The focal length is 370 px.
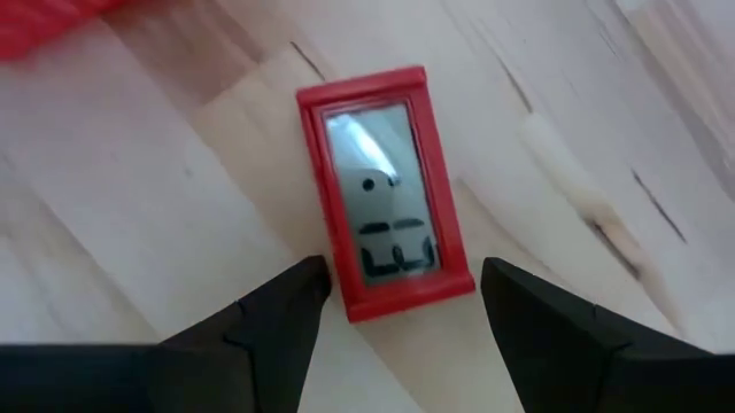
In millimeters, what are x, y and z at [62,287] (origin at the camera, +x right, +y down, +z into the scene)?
(-78, 20, 93)

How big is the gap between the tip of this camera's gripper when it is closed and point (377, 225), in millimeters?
24

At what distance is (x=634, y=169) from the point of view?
0.109 m

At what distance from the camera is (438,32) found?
0.102 meters

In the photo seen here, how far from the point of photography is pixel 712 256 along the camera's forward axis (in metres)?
0.112

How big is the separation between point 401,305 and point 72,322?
83 mm

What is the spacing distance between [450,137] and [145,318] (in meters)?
0.094

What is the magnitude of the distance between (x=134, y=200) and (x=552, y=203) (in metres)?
0.114

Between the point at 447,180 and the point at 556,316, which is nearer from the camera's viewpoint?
the point at 556,316

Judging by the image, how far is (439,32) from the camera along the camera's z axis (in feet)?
0.336

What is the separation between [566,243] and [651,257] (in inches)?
1.08

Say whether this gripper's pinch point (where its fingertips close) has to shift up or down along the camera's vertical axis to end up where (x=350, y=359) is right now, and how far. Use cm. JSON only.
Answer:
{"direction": "down", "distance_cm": 2.2}

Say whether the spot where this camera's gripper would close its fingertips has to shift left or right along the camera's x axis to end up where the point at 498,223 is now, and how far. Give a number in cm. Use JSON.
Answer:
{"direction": "right", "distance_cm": 2.6}

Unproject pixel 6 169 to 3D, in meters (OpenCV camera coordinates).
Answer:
(-0.090, -0.010, 0.092)

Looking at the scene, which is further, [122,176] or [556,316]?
[122,176]

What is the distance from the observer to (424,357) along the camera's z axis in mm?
103

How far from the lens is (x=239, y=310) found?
0.070 meters

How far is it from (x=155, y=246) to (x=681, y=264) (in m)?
0.150

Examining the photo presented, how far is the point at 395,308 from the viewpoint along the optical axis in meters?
0.090

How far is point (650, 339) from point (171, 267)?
0.104 metres

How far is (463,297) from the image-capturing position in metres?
0.104

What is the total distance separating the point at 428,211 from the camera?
0.093 meters

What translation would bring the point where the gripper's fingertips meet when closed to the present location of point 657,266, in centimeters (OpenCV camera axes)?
(7.6, -0.1, 0.1)

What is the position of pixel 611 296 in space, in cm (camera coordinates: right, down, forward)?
(7.1, 2.6, 10.8)

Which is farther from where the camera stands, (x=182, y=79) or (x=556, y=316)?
(x=182, y=79)
